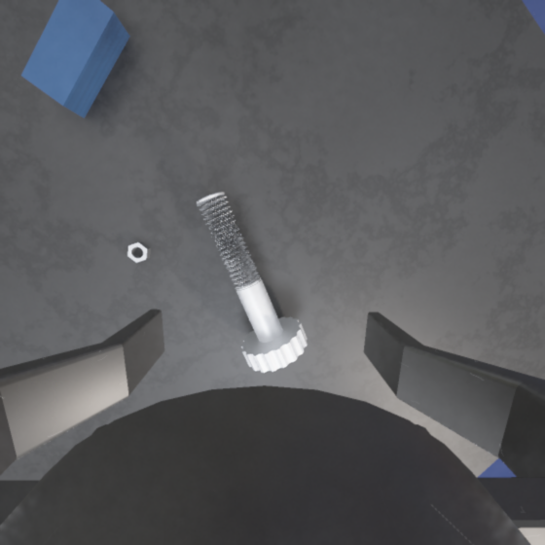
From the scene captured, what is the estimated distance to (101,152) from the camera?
0.165 m

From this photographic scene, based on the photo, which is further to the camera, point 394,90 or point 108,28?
point 394,90

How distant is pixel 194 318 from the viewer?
19.7 centimetres

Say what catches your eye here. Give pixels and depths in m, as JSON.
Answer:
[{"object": "nut", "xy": [133, 251], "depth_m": 0.178}, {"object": "block", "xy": [76, 53], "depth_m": 0.137}, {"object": "bolt", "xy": [253, 295], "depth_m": 0.162}]

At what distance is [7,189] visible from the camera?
16.6 centimetres

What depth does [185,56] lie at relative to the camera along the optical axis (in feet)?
0.515

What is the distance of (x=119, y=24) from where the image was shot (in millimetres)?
142

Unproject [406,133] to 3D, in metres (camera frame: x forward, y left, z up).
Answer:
(0.179, -0.100, 0.103)

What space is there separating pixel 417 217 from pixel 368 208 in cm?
4.2

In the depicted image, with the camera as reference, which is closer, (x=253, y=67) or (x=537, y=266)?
(x=253, y=67)

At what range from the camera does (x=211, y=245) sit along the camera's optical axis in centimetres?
18.5

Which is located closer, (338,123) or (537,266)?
(338,123)

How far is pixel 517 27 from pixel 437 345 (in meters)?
0.247

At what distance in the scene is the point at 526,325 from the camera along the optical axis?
0.737 ft

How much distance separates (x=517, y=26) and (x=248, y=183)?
21.8 cm

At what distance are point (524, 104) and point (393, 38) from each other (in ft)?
0.371

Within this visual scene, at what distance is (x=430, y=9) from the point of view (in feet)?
0.532

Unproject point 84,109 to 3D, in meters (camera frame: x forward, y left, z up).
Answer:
(0.156, 0.122, 0.106)
